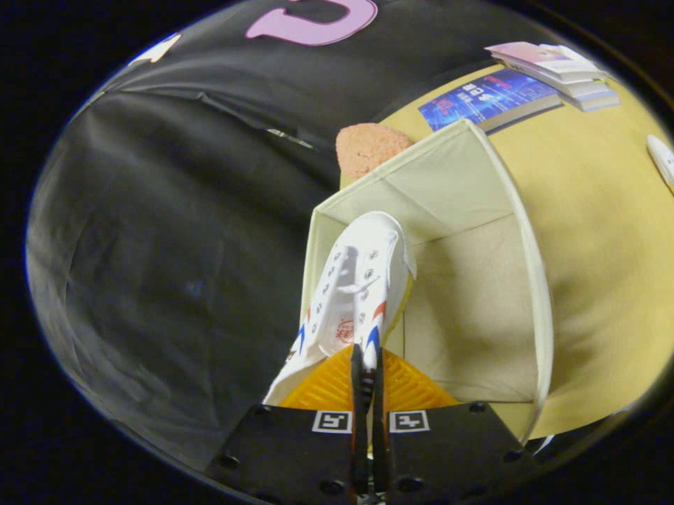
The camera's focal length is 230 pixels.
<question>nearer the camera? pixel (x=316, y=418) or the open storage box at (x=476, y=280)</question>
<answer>Pixel (x=316, y=418)</answer>
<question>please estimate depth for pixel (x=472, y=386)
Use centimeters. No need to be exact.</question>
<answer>~21 cm</answer>
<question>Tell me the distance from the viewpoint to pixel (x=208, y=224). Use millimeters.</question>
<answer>~466 mm</answer>
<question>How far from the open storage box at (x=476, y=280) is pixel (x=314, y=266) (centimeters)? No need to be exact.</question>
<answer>~20 cm</answer>
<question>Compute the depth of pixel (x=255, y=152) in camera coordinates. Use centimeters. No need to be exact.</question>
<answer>~57 cm</answer>
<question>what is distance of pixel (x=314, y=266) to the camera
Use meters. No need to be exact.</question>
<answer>~0.23 m</answer>
